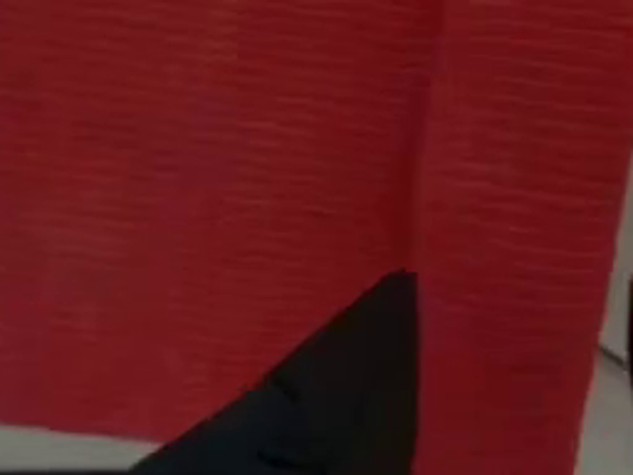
Operator: Pixel column 542, row 320 — depth? Answer in a sentence.
Robot: Pixel column 542, row 320 sits about 130 mm away.
Operator: how far is it pixel column 542, row 320 to pixel column 283, row 312
Tell me briefly.
Robot: About 56 mm, straight-line.
Operator: Who is nearer to the camera, pixel column 535, row 243 or pixel column 283, row 312? Answer in a sentence.
Robot: The nearer one is pixel column 535, row 243.
Operator: What is the depth value of pixel column 275, row 216? Tell me briefly.
Robot: Roughly 161 mm from the viewpoint.
Operator: Can you tell how far pixel column 65, row 191 is from the camera? Answer in a sentence.
Robot: That's 165 mm.
